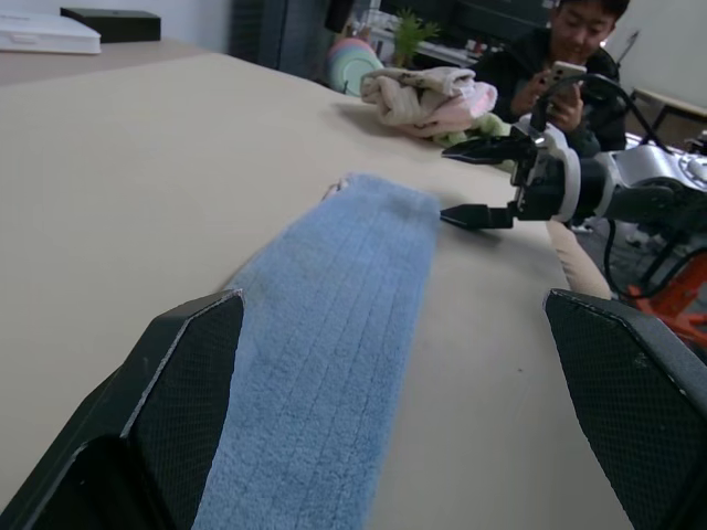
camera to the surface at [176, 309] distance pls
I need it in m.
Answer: around 0.081 m
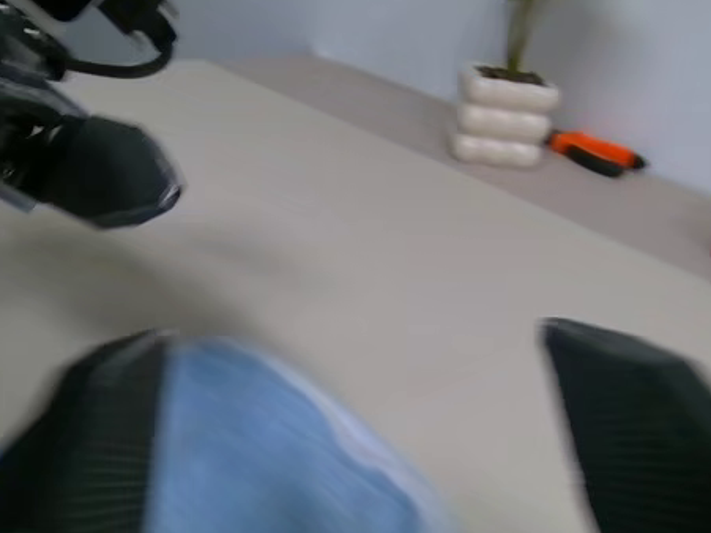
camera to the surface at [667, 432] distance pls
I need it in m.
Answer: around 0.073 m
